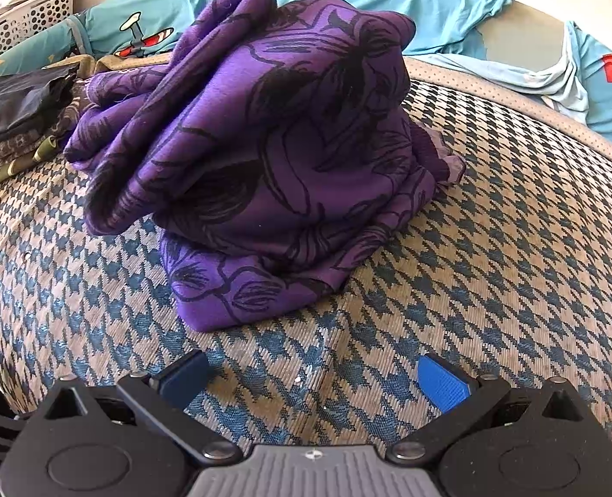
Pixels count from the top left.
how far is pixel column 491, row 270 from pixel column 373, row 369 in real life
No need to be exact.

Straight line: 11 cm.

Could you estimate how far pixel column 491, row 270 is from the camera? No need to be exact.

Pixel column 491, row 270 sits about 19 cm away.

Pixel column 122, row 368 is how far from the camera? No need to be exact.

Maybe 15 cm.

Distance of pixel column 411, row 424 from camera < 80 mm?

No.

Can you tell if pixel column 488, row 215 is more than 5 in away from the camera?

Yes.

